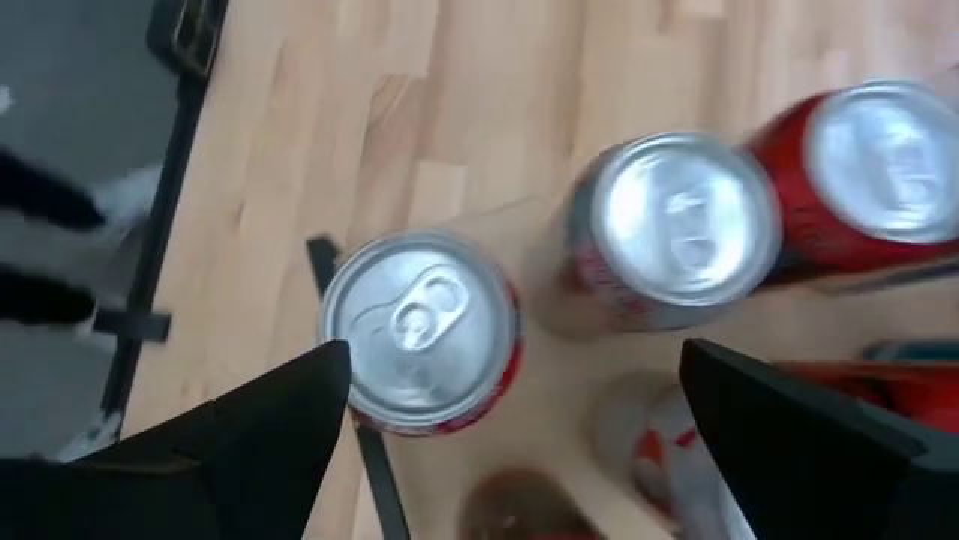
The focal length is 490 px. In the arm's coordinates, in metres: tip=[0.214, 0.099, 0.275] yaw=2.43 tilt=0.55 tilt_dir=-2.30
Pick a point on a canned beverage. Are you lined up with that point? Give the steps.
Canned beverage: at (421, 302)
Going straight down, the gripper lands at: (512, 358)
Offset right in the picture ≈ -0.025 m
Offset up in the picture ≈ 0.015 m
Picture right, in the arm's axes = (cos(yaw), sin(yaw)) = (cos(2.43), sin(2.43)) = (-0.757, 0.653)
Picture up, in the arm's axes = (-sin(yaw), cos(yaw)) = (-0.653, -0.757)
Move = offset right × picture right + offset up × picture up = -0.025 × (-0.757, 0.653) + 0.015 × (-0.653, -0.757) = (0.009, -0.028) m
New position = tip + move = (0.214, 0.099) + (0.009, -0.028) = (0.223, 0.071) m
Distance to move = √(0.009² + (-0.028)²) = 0.029 m
Lined up (within 0.02 m)? 0.029 ≥ 0.02, so no
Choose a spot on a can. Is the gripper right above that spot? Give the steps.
Can: at (857, 150)
Going straight down, the gripper lands at: (512, 358)
Offset right in the picture ≈ 0.108 m
Offset up in the picture ≈ 0.064 m
Picture right, in the arm's axes = (cos(yaw), sin(yaw)) = (cos(2.43), sin(2.43)) = (-0.757, 0.653)
Picture up, in the arm's axes = (-sin(yaw), cos(yaw)) = (-0.653, -0.757)
Move = offset right × picture right + offset up × picture up = 0.108 × (-0.757, 0.653) + 0.064 × (-0.653, -0.757) = (-0.124, 0.022) m
New position = tip + move = (0.214, 0.099) + (-0.124, 0.022) = (0.090, 0.121) m
Distance to move = √((-0.124)² + 0.022²) = 0.126 m
Lined up (within 0.02 m)? 0.126 ≥ 0.02, so no
